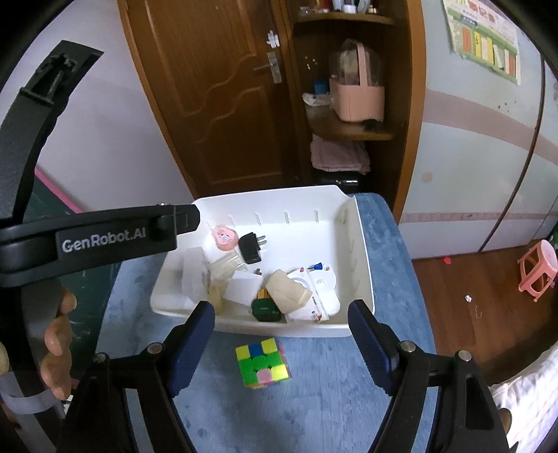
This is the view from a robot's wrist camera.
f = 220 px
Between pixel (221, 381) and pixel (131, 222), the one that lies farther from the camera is pixel (221, 381).
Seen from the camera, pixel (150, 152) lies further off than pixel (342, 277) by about 67.4 cm.
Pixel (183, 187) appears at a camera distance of 139.3 cm.
